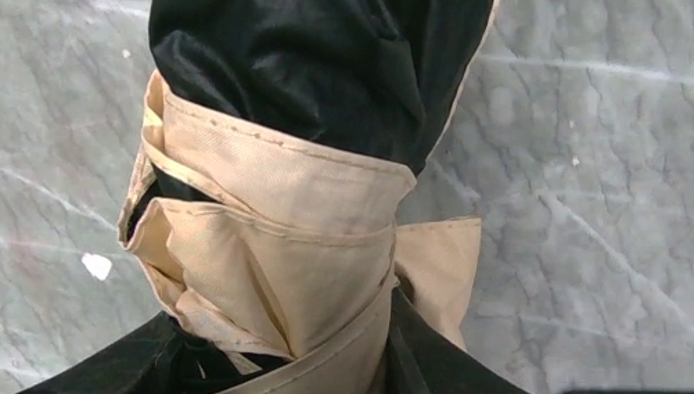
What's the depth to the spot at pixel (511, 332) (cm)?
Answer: 18.6 centimeters.
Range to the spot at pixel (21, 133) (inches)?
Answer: 7.1 inches.
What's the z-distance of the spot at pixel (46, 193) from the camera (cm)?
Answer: 18.5 centimeters.
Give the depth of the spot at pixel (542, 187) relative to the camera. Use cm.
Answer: 17.1 centimeters.
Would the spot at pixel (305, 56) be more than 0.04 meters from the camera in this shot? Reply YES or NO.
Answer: YES.
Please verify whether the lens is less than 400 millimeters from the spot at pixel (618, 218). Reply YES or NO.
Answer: YES.
